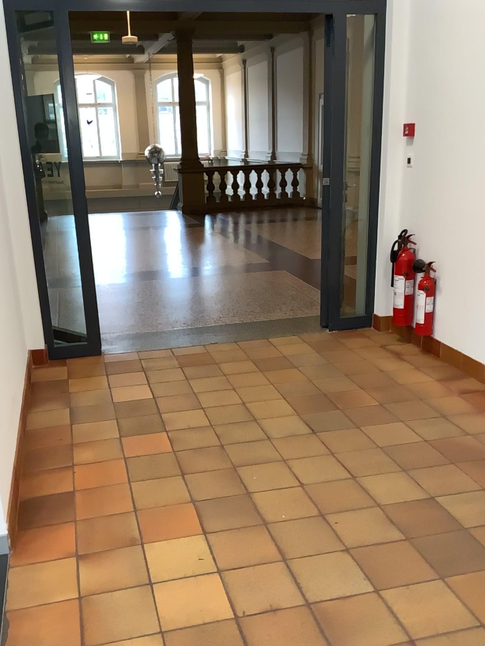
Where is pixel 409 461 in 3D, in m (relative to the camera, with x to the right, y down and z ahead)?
(0.80, 0.67, 3.19)

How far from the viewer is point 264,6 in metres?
4.56

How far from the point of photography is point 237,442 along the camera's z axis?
3.41 metres

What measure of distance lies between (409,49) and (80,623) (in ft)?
13.8

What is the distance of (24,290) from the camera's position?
4.11 metres

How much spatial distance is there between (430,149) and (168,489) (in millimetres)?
2955

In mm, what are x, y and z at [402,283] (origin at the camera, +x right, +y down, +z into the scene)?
(1153, -282, 4822)

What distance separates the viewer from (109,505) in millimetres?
2832

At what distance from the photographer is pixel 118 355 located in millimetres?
4682

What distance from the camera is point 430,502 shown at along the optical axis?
112 inches

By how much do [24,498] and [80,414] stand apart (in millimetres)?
895

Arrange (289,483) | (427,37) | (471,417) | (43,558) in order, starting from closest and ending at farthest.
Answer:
(43,558) < (289,483) < (471,417) < (427,37)

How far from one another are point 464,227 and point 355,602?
2685 mm

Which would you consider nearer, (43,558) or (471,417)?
(43,558)

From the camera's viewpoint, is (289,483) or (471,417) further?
(471,417)

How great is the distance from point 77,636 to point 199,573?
0.48m

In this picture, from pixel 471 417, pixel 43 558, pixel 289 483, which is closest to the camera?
pixel 43 558

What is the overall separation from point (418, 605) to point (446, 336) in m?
2.57

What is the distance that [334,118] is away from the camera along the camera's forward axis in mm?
4867

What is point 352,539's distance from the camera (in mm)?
2579

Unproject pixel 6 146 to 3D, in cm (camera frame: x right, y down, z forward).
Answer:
(-147, -110, 414)

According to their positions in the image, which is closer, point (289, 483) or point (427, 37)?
point (289, 483)

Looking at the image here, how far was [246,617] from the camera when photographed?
7.09ft
